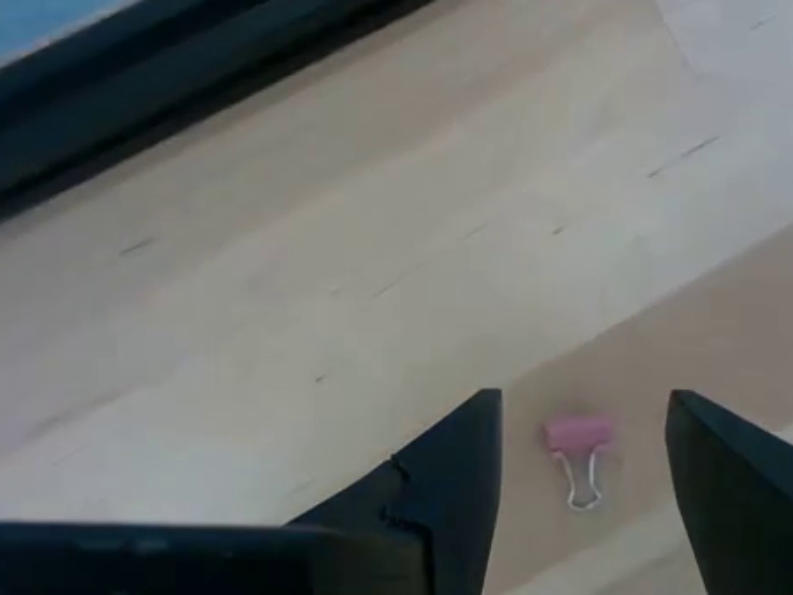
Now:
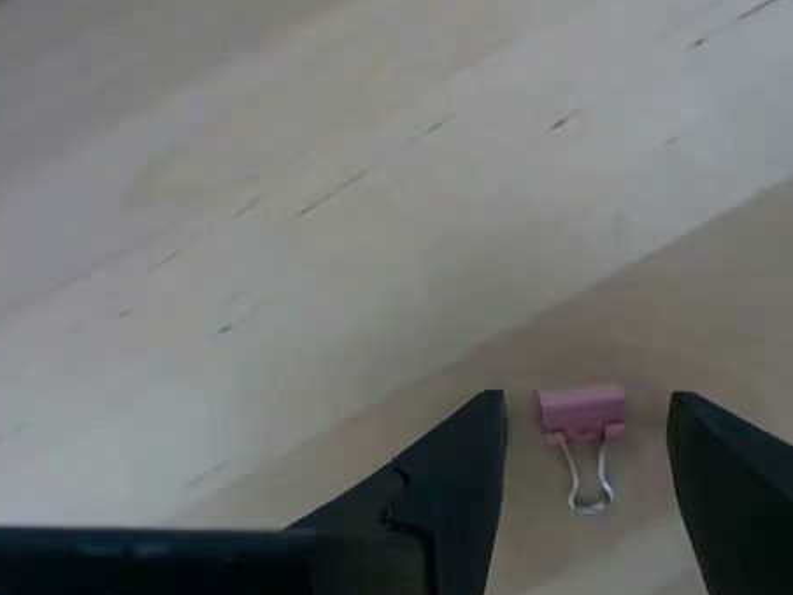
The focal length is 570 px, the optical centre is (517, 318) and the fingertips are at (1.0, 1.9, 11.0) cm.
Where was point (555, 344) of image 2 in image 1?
[557, 389]
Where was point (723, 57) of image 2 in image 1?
[673, 182]
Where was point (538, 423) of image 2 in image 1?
[545, 444]
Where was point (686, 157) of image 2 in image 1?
[653, 247]
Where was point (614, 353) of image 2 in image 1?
[605, 391]
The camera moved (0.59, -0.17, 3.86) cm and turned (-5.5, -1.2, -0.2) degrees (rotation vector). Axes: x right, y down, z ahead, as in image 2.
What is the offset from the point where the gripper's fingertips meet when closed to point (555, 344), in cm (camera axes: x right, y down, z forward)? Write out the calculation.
Match in image 1: (557, 389)
Lens distortion: small
Without the rotation = (557, 389) rotated by (5.5, 1.2, 0.2) degrees = (569, 334)
Parallax in x = 569 - 555 = 14 px
Pixels from centre = 569 - 517 = 52 px
Depth = (focal length · move right - pixels from centre · move ahead) / parallax = (570 · 0.59 - 52 · 3.86) / 14 = (336.3 - 200.72) / 14 = 135.58 / 14 = 9.7 cm
Right of the camera = (x - centre x) · depth / focal length = (555 - 517) · 9.7 / 570 = 0.6 cm
Down from the camera = (y - centre y) · depth / focal length = (344 - 318) · 9.7 / 570 = 0.4 cm
From the fingertips = (right, down, depth) - fingertips = (0.6, 0.4, 9.7) - (1.0, 1.9, 11.0) = (-0.4, -1.5, -1.3) cm
If I closed now, would that point be between the fingertips? no
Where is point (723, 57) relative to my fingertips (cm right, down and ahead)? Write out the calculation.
Match in image 1: (673, 182)
Lens distortion: small
Without the rotation = (673, 182) rotated by (5.5, 1.2, 0.2) degrees = (691, 122)
Parallax in y = 122 - 57 = 65 px
Pixels from centre = 122 - 318 = -196 px
Depth = (focal length · move down - pixels from centre · move ahead) / parallax = (570 · (-0.17) - (-196) · 3.86) / 65 = (-96.9 - (-756.56)) / 65 = 659.66 / 65 = 10.1 cm
Right of the camera = (x - centre x) · depth / focal length = (723 - 517) · 10.1 / 570 = 3.7 cm
Down from the camera = (y - centre y) · depth / focal length = (57 - 318) · 10.1 / 570 = -4.6 cm
From the fingertips = (right, down, depth) - fingertips = (3.7, -4.6, 10.1) - (1.0, 1.9, 11.0) = (2.7, -6.5, -0.9) cm
If I closed now, would that point be between the fingertips? no
